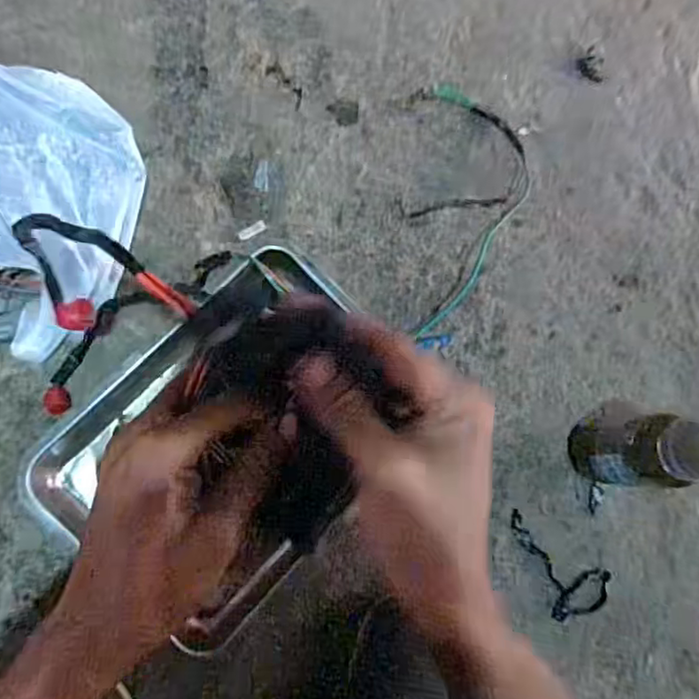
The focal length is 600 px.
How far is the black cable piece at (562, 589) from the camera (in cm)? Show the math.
Opposite edges: (509, 526), (608, 593)
Physical size: about 12.6 cm
Size in the image = sqrt((608 - 509)^2 + (593 - 526)^2) = 120 px
Distance from the camera = focal length * physical size / size in the image = 600 * 12.6 / 120 = 63.0 cm
